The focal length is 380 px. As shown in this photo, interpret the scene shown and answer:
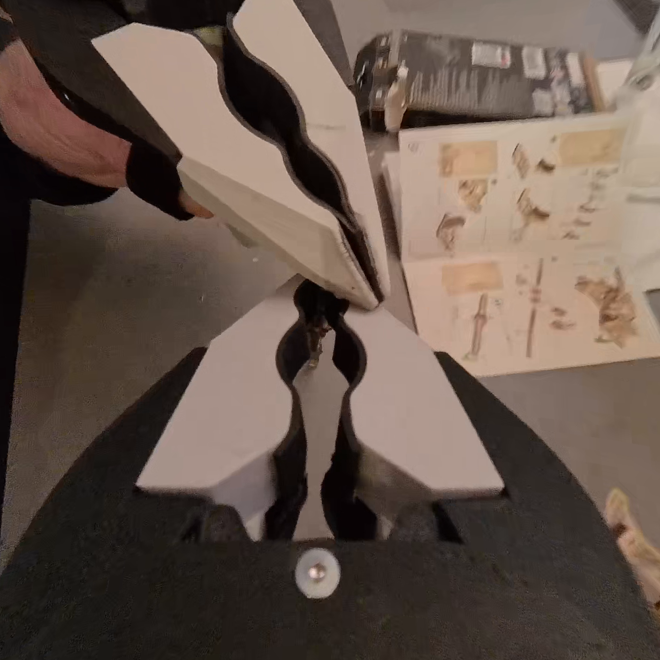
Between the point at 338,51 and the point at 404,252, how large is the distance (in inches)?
6.53

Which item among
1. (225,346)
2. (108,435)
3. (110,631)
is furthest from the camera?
(225,346)

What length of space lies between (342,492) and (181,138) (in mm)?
194

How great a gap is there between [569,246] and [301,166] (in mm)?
248

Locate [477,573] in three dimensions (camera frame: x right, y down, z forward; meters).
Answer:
(0.019, 0.032, 0.052)

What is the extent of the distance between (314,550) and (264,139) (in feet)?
0.314

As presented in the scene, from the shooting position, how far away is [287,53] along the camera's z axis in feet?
0.355

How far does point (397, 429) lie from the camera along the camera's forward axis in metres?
0.075

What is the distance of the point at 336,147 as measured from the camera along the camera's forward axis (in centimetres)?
10.6

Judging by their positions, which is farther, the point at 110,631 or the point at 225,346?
the point at 225,346

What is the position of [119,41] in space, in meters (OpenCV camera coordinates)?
(-0.056, -0.077, 0.096)

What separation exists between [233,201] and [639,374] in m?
0.284

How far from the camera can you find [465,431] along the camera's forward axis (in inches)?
2.96

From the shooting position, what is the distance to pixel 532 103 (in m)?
0.294

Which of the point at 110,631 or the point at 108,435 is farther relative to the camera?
the point at 108,435

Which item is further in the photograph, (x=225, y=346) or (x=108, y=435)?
(x=225, y=346)

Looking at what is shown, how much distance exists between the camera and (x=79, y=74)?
0.091m

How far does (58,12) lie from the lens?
0.093 metres

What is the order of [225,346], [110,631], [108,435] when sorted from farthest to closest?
[225,346]
[108,435]
[110,631]

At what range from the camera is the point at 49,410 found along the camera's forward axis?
0.739 ft

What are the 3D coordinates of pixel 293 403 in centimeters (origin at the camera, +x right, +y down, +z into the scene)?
(-0.8, 1.5, 8.0)

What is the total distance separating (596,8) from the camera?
389mm

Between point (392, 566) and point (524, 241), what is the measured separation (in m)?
0.277
